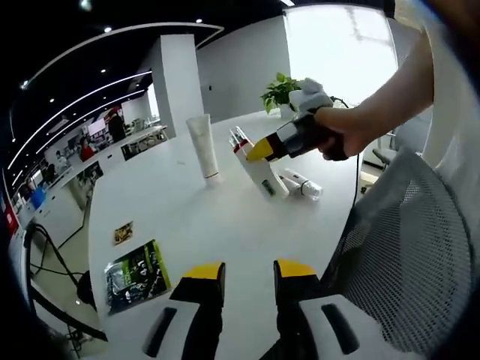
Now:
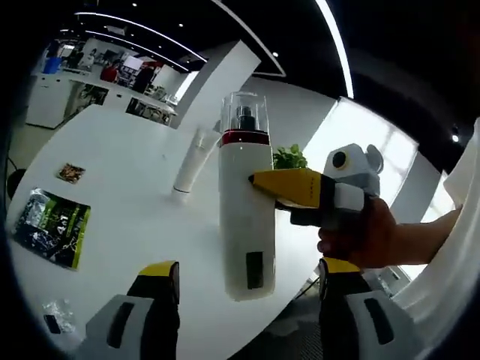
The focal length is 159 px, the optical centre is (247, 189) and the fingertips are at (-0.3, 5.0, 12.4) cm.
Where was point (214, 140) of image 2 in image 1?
[207, 120]
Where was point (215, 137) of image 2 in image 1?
[206, 118]
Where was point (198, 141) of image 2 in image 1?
[195, 132]
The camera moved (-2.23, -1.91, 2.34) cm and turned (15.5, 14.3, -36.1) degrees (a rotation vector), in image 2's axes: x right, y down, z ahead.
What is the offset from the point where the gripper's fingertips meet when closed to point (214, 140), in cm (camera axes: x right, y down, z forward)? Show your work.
Same point in image 1: (207, 120)
Lens distortion: too large to triangulate
Estimated depth ≈ 32.7 cm
Right of the camera ≈ -7.0 cm
Down from the camera ≈ -10.5 cm
From the fingertips = (right, down, depth) - fingertips = (-7.0, -10.5, 32.7) - (-0.3, 5.0, 12.4) = (-6.7, -15.5, 20.3) cm
Between the fingers? no
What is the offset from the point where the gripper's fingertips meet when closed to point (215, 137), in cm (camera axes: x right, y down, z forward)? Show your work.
Same point in image 1: (206, 118)
Lens distortion: too large to triangulate
Estimated depth ≈ 32.4 cm
Right of the camera ≈ -6.8 cm
Down from the camera ≈ -11.1 cm
From the fingertips = (right, down, depth) - fingertips = (-6.8, -11.1, 32.4) - (-0.3, 5.0, 12.4) = (-6.5, -16.1, 20.0) cm
Between the fingers? no
